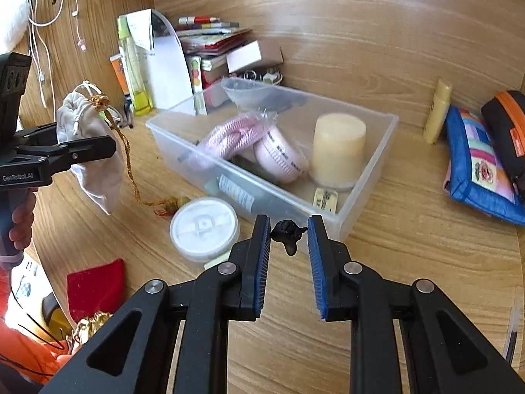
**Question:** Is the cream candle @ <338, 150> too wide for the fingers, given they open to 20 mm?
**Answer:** yes

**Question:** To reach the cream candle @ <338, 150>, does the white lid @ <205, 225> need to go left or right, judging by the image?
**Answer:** right

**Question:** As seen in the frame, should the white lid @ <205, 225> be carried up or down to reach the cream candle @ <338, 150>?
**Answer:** up

